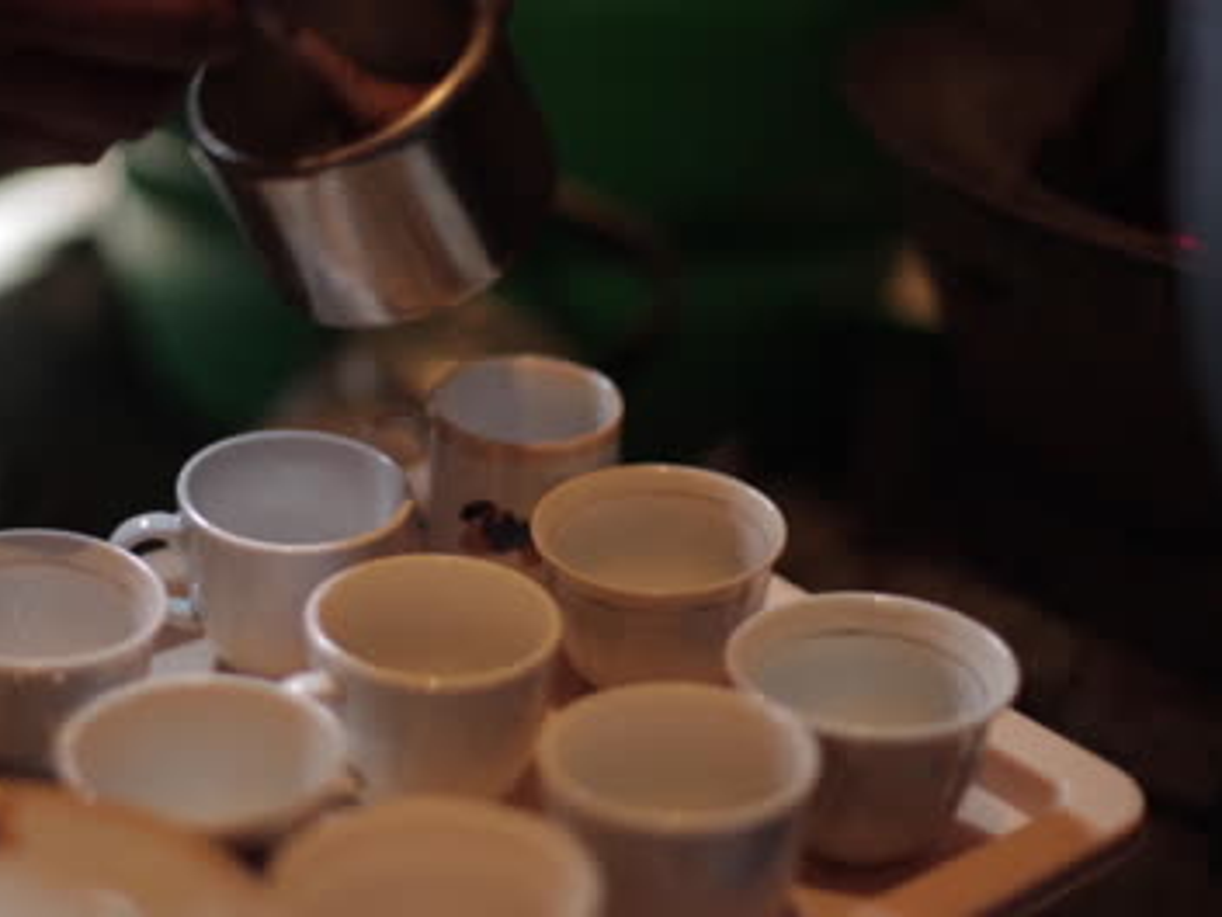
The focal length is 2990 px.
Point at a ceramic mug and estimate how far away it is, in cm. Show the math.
Position in the image: (275, 533)
Edge pixels: (175, 616), (387, 456)
Span in the image = sqrt((387 - 175)^2 + (616 - 456)^2) = 266 px
True span: about 7.3 cm
Distance from the camera = focal length * true span / span in the image = 2990 * 7.3 / 266 = 82.1 cm
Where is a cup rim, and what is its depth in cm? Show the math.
Position in the image: (230, 686)
Edge pixels: (57, 731), (348, 769)
Span in the image = sqrt((348 - 57)^2 + (769 - 731)^2) = 293 px
True span: about 6.6 cm
Distance from the camera = focal length * true span / span in the image = 2990 * 6.6 / 293 = 67.4 cm
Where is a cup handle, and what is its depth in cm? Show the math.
Position in the image: (168, 540)
Edge pixels: (140, 515), (196, 630)
Span in the image = sqrt((196 - 140)^2 + (630 - 515)^2) = 128 px
True span: about 3.5 cm
Distance from the camera = focal length * true span / span in the image = 2990 * 3.5 / 128 = 81.8 cm
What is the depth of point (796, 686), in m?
0.77
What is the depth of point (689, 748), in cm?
72.0
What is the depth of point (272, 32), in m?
0.78
